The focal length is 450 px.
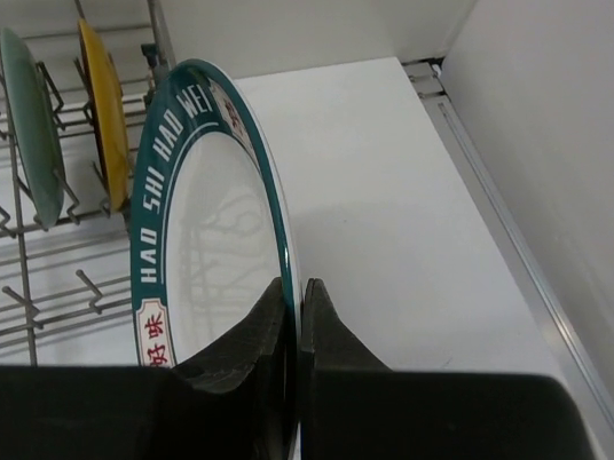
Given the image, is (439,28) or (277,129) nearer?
(277,129)

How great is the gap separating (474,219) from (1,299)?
1.528 ft

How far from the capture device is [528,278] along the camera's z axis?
0.491 m

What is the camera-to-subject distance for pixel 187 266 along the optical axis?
24.9 cm

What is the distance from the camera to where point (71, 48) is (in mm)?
423

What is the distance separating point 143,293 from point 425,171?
0.358 m

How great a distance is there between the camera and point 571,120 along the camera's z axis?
1.476 feet

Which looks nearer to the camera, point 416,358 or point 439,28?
point 416,358

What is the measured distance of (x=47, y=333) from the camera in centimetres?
37.1

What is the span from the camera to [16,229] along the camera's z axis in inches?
15.32

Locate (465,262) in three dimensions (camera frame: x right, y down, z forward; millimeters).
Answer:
(168, 35, 473)

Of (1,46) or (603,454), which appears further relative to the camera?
(603,454)

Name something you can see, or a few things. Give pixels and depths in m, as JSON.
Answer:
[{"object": "lettered plate", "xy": [209, 236], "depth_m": 0.234}, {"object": "yellow plate", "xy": [105, 110], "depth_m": 0.302}]

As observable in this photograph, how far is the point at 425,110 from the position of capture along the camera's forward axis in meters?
0.557

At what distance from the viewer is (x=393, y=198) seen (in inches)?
19.43

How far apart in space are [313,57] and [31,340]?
416mm

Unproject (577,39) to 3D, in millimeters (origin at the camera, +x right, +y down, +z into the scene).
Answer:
(261, -184, 424)

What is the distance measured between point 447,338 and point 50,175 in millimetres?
367
